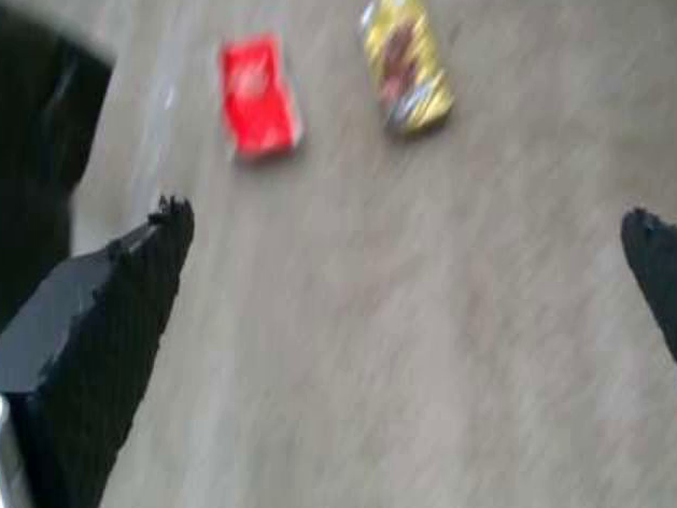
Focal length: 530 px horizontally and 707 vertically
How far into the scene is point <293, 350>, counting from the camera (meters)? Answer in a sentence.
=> Point <293, 350> is at a depth of 0.503 meters.
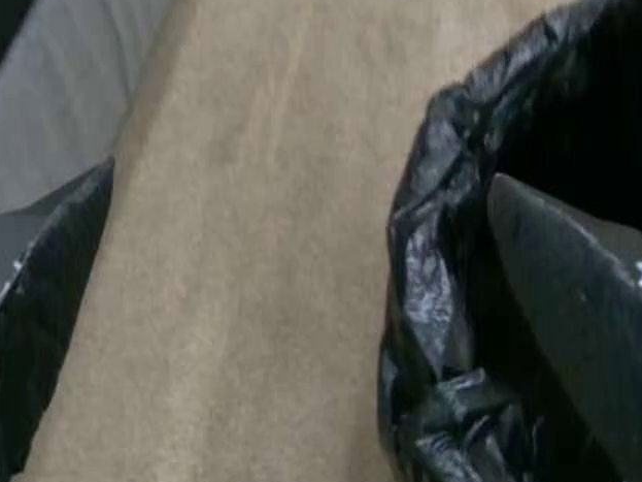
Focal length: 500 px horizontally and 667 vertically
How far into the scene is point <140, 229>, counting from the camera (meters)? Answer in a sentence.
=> Point <140, 229> is at a depth of 0.538 meters.
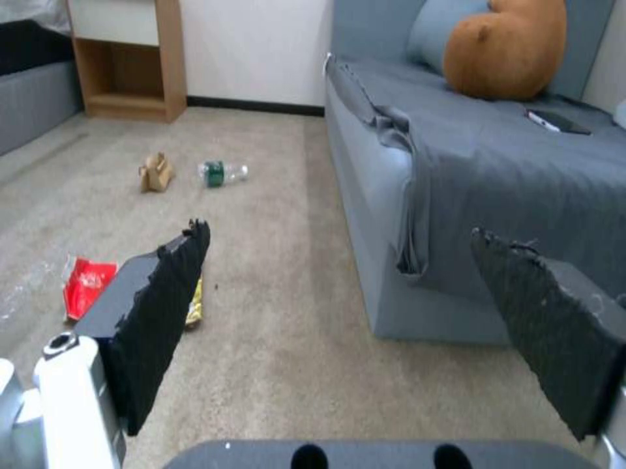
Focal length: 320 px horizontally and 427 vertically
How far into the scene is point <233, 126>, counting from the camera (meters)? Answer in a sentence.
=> Point <233, 126> is at a depth of 1.667 meters.
